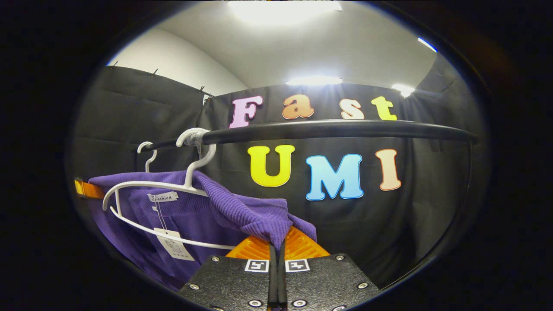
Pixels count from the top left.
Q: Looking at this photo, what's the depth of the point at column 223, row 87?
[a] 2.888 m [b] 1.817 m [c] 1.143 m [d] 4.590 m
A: [b] 1.817 m
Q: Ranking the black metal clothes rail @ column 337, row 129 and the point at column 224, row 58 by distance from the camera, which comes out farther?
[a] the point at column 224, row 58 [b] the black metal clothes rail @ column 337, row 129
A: [a] the point at column 224, row 58
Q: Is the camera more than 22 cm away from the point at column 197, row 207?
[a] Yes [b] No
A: [b] No
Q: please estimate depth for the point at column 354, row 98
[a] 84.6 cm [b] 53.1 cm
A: [a] 84.6 cm
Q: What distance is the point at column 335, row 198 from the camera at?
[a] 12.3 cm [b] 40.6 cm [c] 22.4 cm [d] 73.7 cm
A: [d] 73.7 cm
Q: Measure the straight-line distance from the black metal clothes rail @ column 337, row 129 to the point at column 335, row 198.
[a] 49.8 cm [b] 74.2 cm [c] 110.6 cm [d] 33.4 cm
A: [b] 74.2 cm
